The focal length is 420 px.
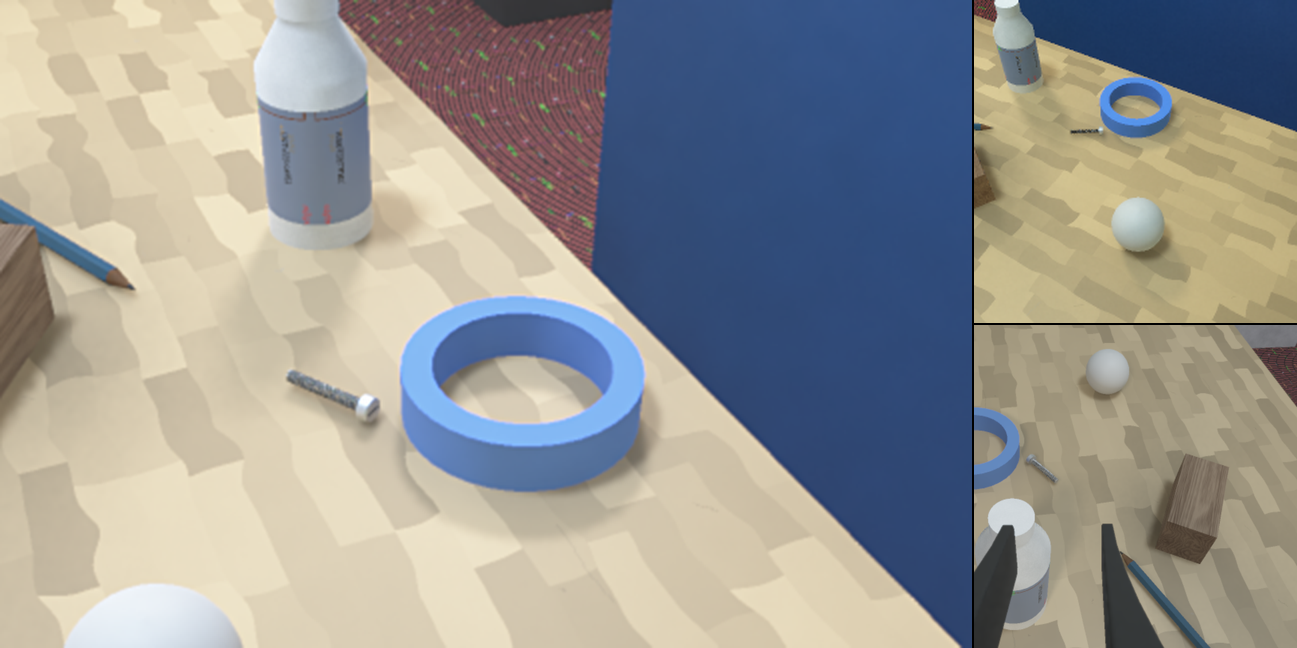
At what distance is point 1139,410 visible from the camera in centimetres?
56.1

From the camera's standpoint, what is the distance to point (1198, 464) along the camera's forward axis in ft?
1.466

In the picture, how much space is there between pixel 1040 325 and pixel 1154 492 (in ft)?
1.140

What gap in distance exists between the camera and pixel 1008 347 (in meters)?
0.596

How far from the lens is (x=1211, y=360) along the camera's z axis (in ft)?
2.182

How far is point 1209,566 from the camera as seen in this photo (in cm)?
43.1

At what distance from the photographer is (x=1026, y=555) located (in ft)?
0.919

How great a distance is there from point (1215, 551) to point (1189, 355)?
345 mm

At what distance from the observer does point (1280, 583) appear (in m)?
0.436

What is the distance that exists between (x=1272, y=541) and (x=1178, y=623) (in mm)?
150

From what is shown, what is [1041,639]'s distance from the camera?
0.351 m

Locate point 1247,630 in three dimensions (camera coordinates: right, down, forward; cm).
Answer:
(10.1, 13.0, 39.7)

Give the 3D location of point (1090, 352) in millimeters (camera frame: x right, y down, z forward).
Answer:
(-67, -198, 623)

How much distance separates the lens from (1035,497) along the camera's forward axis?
44.1 centimetres

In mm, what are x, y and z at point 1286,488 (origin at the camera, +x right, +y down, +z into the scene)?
(177, 2, 521)
